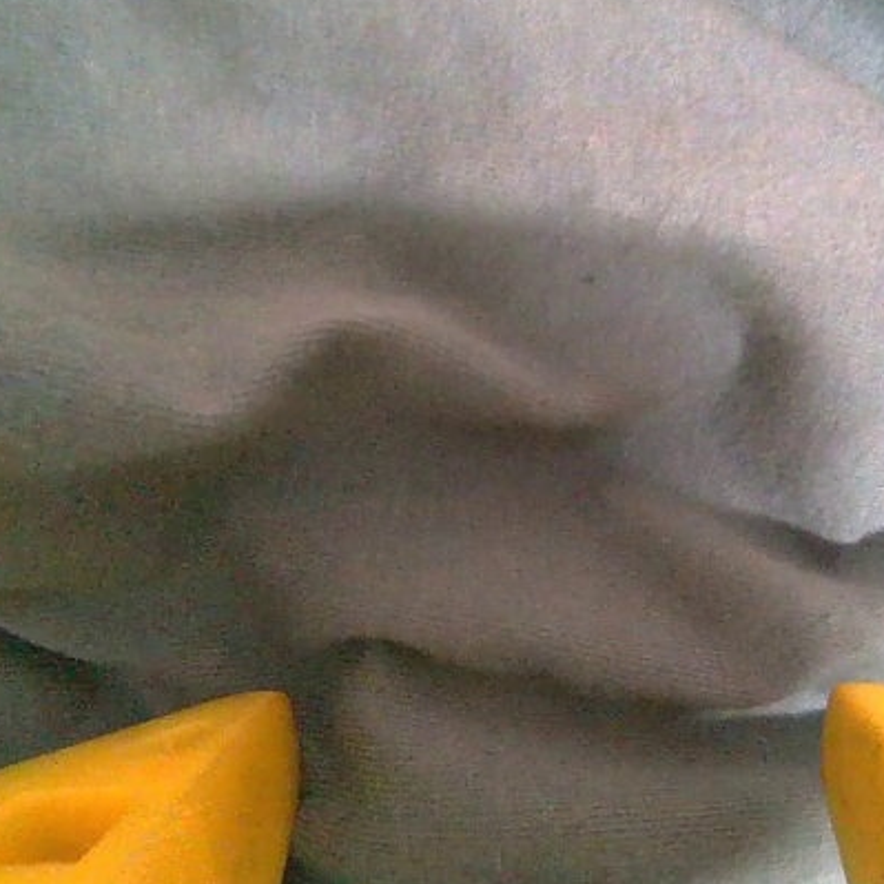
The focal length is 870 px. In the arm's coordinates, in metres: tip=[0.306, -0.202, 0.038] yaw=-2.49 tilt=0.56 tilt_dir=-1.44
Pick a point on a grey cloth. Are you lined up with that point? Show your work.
Grey cloth: pixel (548, 326)
Spot straight below the gripper: (534, 700)
Gap right in the picture ≈ 0.003 m
Gap up in the picture ≈ 0.045 m
Picture right, in the arm's axes = (cos(yaw), sin(yaw)) = (cos(-2.49), sin(-2.49)) = (-0.795, -0.606)
Picture up, in the arm's axes = (-sin(yaw), cos(yaw)) = (0.606, -0.795)
Move = gap right * picture right + gap up * picture up = 0.003 * (-0.795, -0.606) + 0.045 * (0.606, -0.795) = (0.025, -0.038) m
Target = tip + move = (0.306, -0.202) + (0.025, -0.038) = (0.331, -0.240) m
Distance to move = sqrt(0.025^2 + (-0.038)^2) = 0.045 m
Lined up (within 0.02 m)? 0.045 >= 0.02, so no
